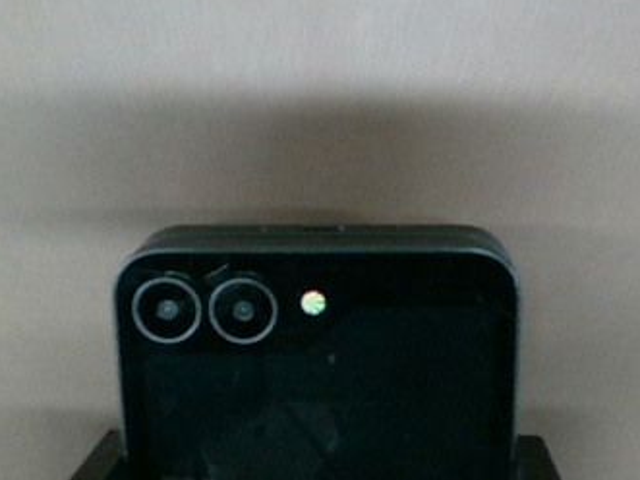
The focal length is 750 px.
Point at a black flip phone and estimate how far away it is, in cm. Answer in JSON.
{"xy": [320, 374], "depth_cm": 13.1}
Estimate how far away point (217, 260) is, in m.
0.128
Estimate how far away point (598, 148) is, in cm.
16.1
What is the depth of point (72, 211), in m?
0.161
